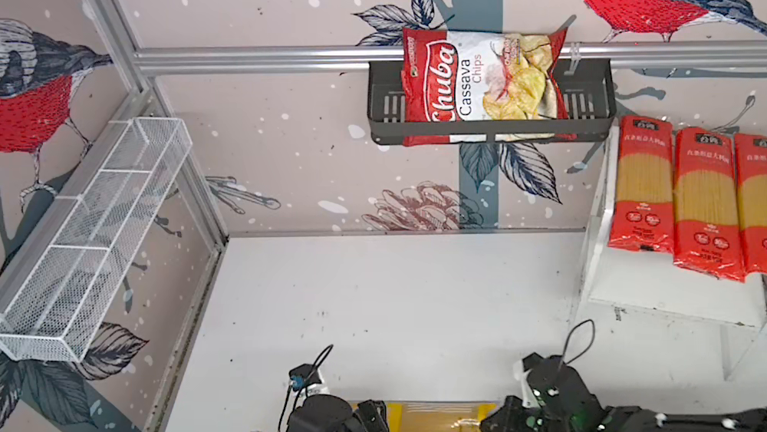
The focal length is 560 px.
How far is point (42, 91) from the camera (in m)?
0.781
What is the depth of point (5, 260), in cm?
70.6
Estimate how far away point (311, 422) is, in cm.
60.5
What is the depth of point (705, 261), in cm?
70.8
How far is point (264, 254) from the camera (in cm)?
124.7
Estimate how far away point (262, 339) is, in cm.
108.7
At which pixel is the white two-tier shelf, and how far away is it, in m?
(745, 309), 0.901 m
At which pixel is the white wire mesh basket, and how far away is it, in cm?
(48, 316), 70.7 cm
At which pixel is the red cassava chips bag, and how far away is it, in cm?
(446, 74), 88.5 cm
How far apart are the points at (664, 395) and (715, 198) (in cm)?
37.9
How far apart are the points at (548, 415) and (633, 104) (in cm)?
64.2
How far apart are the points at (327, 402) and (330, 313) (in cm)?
46.5
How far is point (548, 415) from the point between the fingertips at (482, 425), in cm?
18.8
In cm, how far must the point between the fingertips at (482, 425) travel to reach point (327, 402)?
32.2
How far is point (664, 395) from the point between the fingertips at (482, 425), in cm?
33.9
